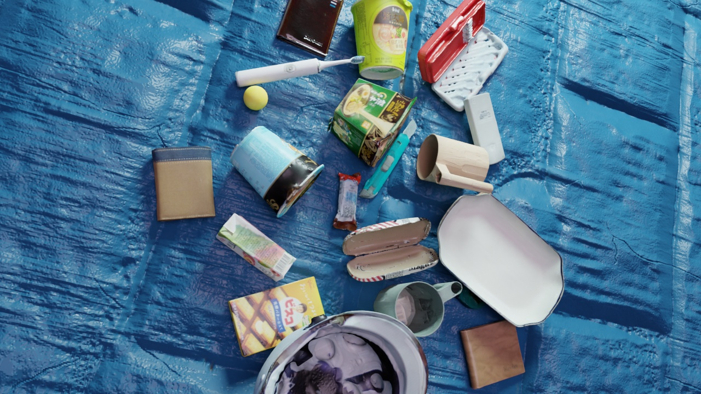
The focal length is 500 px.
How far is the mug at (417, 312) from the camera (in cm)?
82.1
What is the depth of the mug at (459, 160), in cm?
88.7
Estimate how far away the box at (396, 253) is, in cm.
84.1
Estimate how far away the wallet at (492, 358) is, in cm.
89.2
